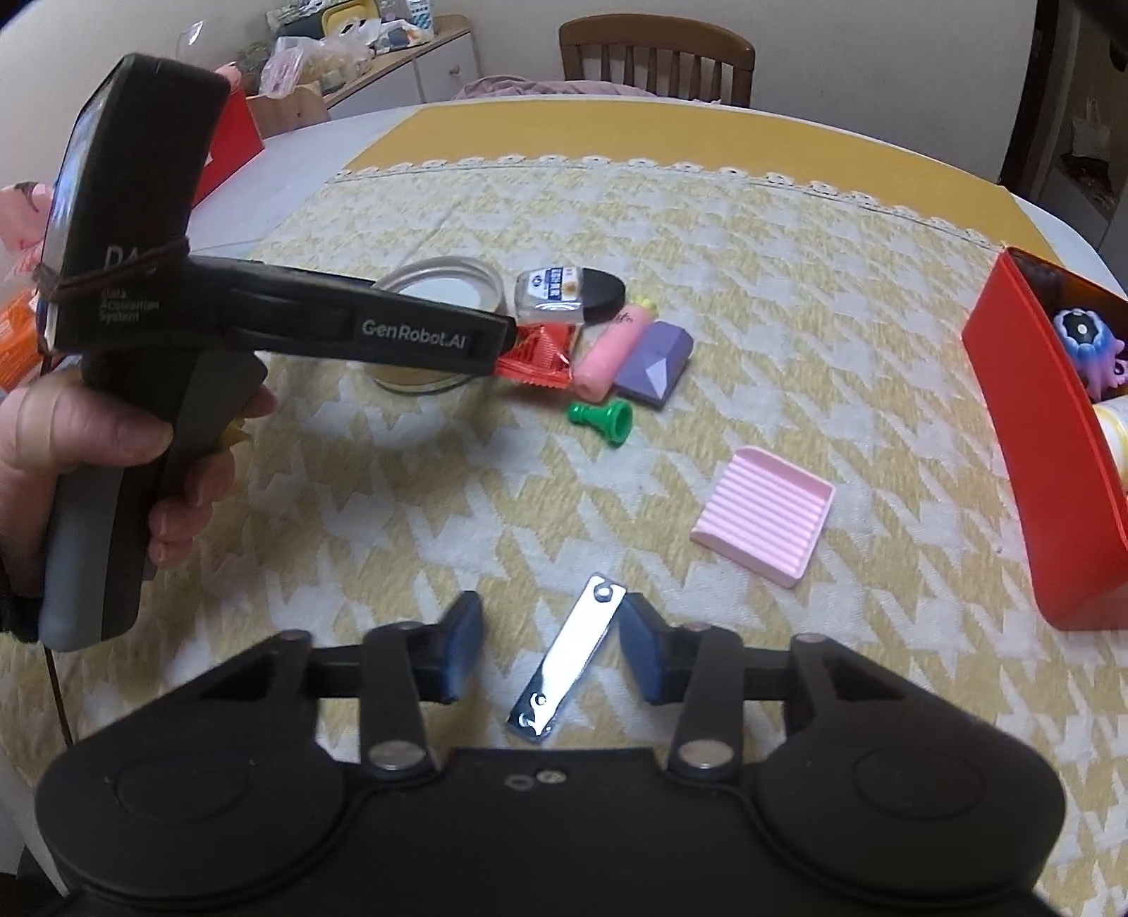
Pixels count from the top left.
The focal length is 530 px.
Q1. In the robot's view, is the purple block at pixel (x=648, y=377) narrower than 9 mm?
A1. No.

Q2. How far should the purple block at pixel (x=648, y=377) move left/right, up/down and forward/back, in the camera's frame, to reach where the green peg at pixel (x=612, y=418) is? Give it in mm.
A2. Left: 16 mm, down: 19 mm and back: 11 mm.

